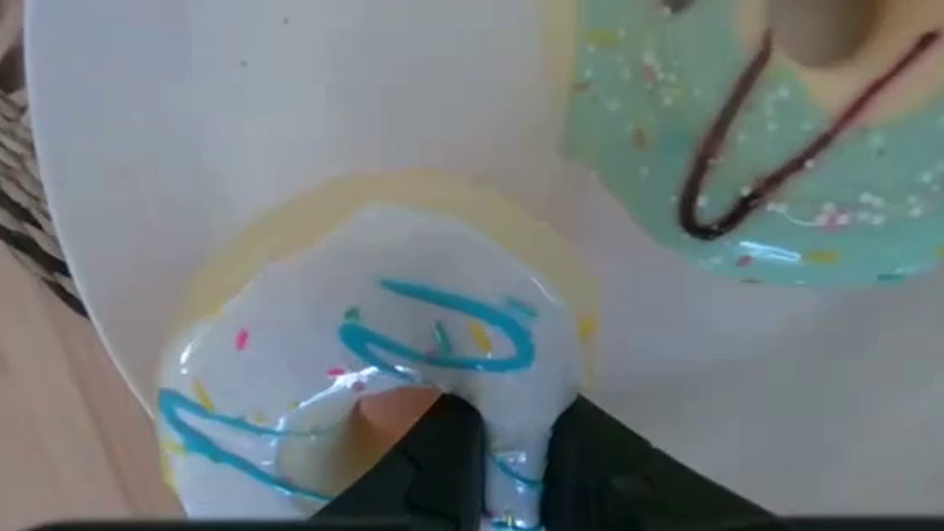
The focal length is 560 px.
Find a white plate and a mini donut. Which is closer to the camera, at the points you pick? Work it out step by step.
White plate: at (830, 396), depth ≈ 10.1 cm
Mini donut: at (815, 175), depth ≈ 7.4 cm
Depths: 7.4 < 10.1
Closer: mini donut
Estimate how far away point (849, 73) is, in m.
0.071
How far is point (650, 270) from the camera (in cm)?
11.4
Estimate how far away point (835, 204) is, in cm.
7.5
